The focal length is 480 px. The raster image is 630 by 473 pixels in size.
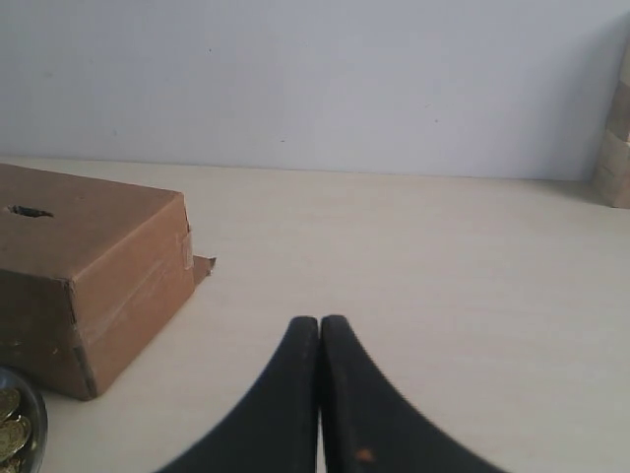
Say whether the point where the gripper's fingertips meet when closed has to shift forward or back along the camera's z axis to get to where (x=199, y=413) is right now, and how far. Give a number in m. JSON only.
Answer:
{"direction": "forward", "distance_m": 0.220}

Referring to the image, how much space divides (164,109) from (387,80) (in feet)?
1.02

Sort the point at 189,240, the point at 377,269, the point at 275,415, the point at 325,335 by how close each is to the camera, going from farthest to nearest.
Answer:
the point at 377,269 → the point at 189,240 → the point at 325,335 → the point at 275,415

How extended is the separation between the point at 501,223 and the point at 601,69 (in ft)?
0.77

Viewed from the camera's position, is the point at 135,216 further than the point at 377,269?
No

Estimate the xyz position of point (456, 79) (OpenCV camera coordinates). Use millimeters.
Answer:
(184, -178, 630)

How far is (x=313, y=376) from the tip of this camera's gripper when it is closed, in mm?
29

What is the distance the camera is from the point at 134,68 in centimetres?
66.3

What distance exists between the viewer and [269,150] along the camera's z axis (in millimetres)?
705

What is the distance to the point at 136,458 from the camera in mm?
310

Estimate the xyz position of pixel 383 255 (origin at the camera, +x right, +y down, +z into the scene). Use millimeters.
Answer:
(74, 41, 514)

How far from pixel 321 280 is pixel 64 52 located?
0.48m

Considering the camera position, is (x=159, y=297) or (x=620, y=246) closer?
(x=159, y=297)

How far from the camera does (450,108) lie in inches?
25.59

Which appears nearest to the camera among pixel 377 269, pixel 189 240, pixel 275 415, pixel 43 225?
pixel 275 415

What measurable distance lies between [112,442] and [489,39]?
22.75 inches

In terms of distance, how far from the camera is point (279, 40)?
0.63m

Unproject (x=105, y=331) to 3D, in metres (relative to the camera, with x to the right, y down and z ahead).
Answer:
(-0.143, 0.079, 0.338)

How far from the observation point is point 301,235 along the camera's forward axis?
0.55 meters

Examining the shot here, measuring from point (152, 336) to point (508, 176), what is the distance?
1.726ft

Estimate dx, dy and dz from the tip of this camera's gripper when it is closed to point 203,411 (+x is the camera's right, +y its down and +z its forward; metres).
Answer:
(-0.078, 0.102, 0.221)

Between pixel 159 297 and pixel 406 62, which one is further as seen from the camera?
pixel 406 62

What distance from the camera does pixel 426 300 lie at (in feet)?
1.47

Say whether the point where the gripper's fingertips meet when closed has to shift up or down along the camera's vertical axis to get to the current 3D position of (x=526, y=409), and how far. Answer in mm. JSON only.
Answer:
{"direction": "down", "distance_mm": 101}

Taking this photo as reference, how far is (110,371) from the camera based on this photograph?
1.158 ft

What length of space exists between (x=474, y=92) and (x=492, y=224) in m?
0.18

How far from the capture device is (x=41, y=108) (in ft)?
2.32
